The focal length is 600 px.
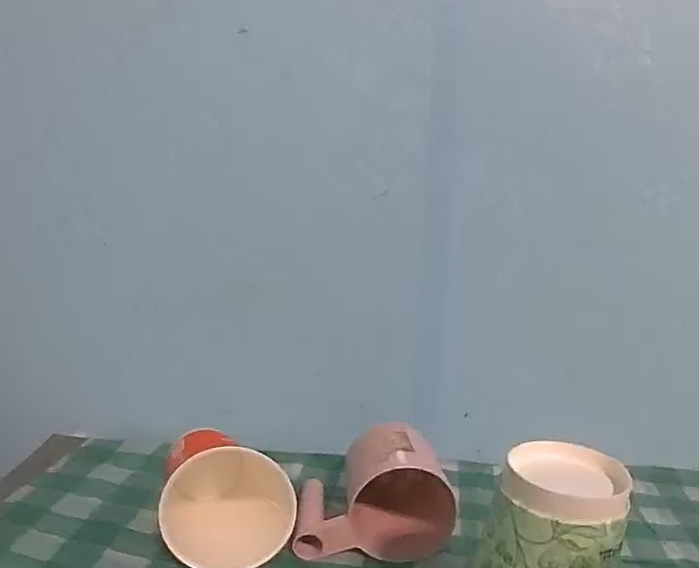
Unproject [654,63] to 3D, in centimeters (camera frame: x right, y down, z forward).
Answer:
(28.8, -22.7, 49.9)

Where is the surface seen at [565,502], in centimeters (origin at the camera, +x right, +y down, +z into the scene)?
(8.8, 8.3, 21.8)

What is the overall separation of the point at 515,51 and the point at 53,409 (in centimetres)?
56.4

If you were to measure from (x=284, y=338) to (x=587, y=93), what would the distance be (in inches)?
14.22

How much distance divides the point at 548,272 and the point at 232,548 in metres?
0.361

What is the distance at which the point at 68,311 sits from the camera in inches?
21.23

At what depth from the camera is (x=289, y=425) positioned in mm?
552

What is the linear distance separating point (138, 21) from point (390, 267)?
12.93 inches

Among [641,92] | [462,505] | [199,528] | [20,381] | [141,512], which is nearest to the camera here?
[199,528]

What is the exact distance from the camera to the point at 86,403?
0.551 metres

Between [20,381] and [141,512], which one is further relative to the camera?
[20,381]

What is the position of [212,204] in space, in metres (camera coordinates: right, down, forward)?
(-0.119, -0.073, 0.525)

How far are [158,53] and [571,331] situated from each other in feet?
1.493

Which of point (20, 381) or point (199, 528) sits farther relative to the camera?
point (20, 381)

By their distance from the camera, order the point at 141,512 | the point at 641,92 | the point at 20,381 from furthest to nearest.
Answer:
1. the point at 20,381
2. the point at 641,92
3. the point at 141,512

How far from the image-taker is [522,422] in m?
0.549

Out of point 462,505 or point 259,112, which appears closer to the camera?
point 462,505

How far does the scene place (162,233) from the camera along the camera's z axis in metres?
0.529

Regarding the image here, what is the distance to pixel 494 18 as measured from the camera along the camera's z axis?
1.638ft

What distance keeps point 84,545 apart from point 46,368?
243 millimetres

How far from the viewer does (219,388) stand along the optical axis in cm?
54.7

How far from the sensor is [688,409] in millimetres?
545

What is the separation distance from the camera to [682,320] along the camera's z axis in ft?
1.749
